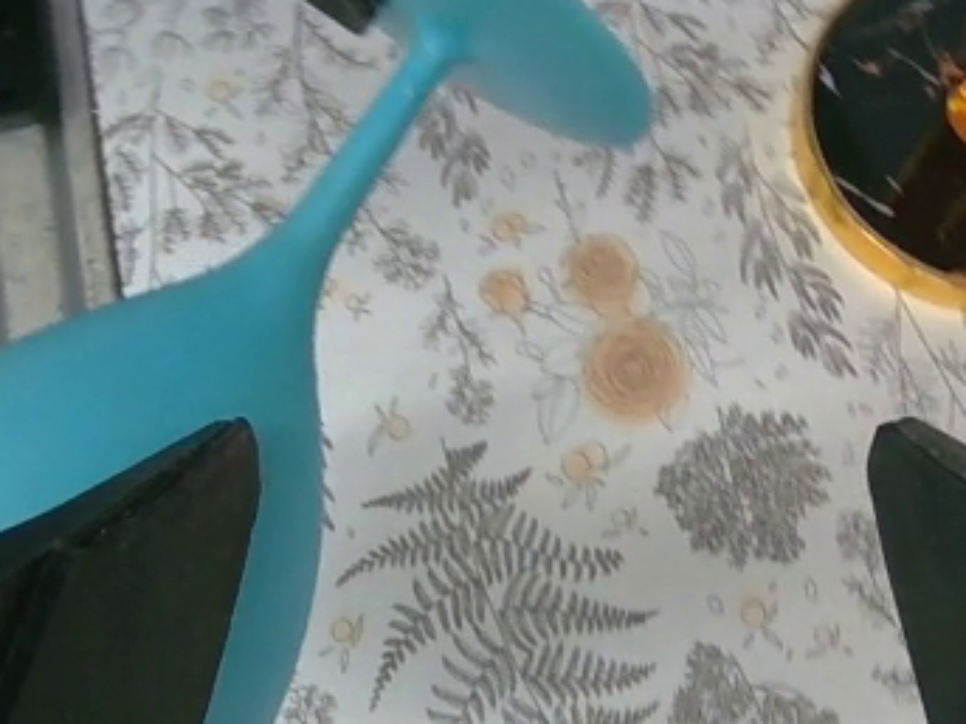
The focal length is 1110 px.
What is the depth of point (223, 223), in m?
0.429
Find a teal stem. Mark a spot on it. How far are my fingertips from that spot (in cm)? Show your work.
Where the fingertips would meet: at (565, 441), depth ≈ 14.9 cm
Teal stem: at (325, 212), depth ≈ 17.6 cm
Forward = object depth - fingertip depth = 17.6 - 14.9 = 2.7 cm
Right of the fingertips ≈ -3.8 cm
Down from the fingertips ≈ -3.3 cm
Total distance = sqrt(forward^2 + right^2 + down^2) = sqrt(2.7^2 + (-3.8)^2 + (-3.3)^2) = 5.7 cm
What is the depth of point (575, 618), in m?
0.386
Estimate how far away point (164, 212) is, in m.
0.429
